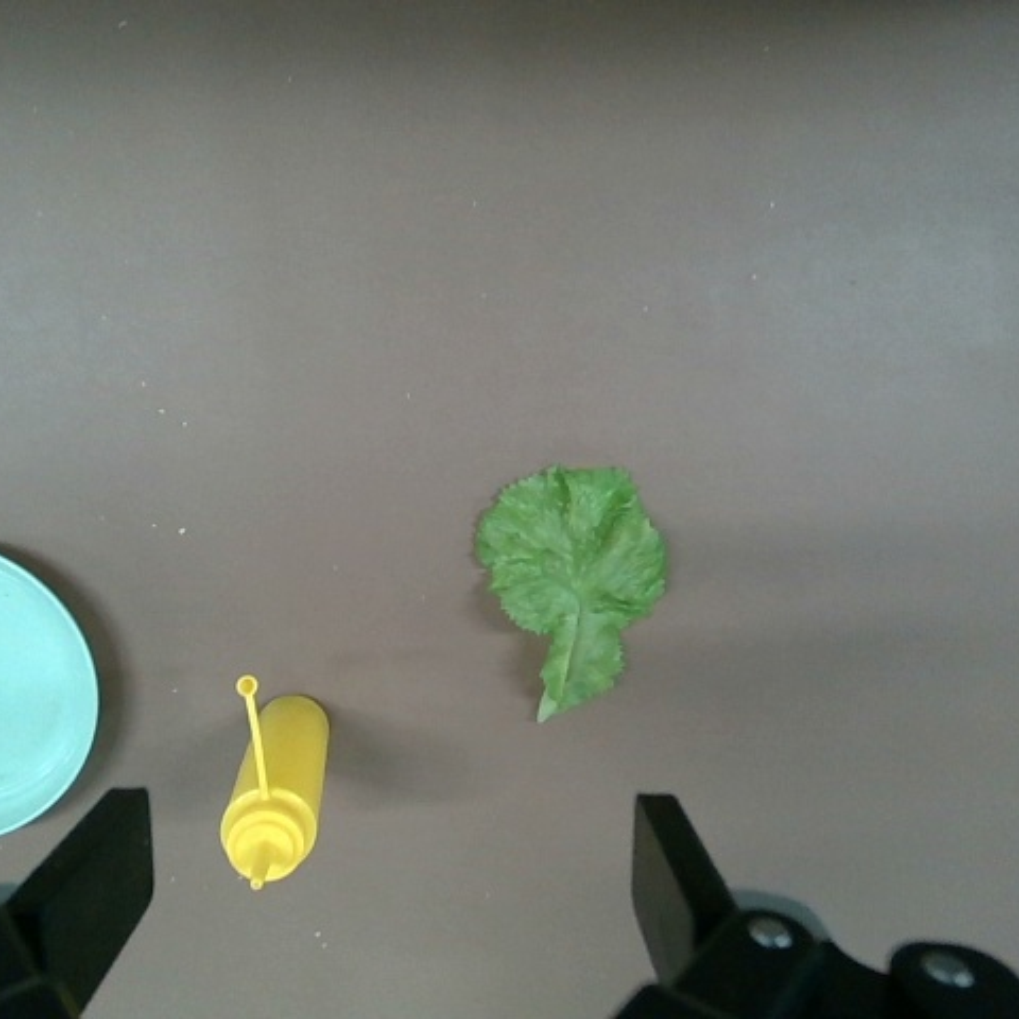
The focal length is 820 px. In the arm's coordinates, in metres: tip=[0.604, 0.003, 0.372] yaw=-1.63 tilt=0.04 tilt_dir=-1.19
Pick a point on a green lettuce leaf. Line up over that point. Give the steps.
Green lettuce leaf: pixel (570, 546)
Spot straight below the gripper: (413, 547)
Gap right in the picture ~ 0.100 m
Gap up in the picture ~ 0.000 m
Picture right, in the arm's axes = (cos(yaw), sin(yaw)) = (cos(-1.63), sin(-1.63)) = (-0.059, -0.998)
Picture up, in the arm's axes = (-sin(yaw), cos(yaw)) = (0.998, -0.059)
Move = gap right * picture right + gap up * picture up = 0.100 * (-0.059, -0.998) + 0.000 * (0.998, -0.059) = (-0.006, -0.100) m
New position = tip + move = (0.604, 0.003) + (-0.006, -0.100) = (0.598, -0.097) m
Distance to move = sqrt((-0.006)**2 + (-0.100)**2) = 0.100 m
Lined up before moving (within 0.02 m)? 0.100 >= 0.02, so no
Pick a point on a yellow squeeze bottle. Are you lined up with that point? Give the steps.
Yellow squeeze bottle: pixel (268, 828)
Spot straight below the gripper: (413, 547)
Gap right in the picture ~ -0.071 m
Gap up in the picture ~ -0.115 m
Picture right, in the arm's axes = (cos(yaw), sin(yaw)) = (cos(-1.63), sin(-1.63)) = (-0.059, -0.998)
Picture up, in the arm's axes = (-sin(yaw), cos(yaw)) = (0.998, -0.059)
Move = gap right * picture right + gap up * picture up = -0.071 * (-0.059, -0.998) + (-0.115) * (0.998, -0.059) = (-0.111, 0.078) m
New position = tip + move = (0.604, 0.003) + (-0.111, 0.078) = (0.493, 0.081) m
Distance to move = sqrt((-0.111)**2 + 0.078**2) = 0.136 m
Lined up (within 0.02 m)? 0.136 >= 0.02, so no
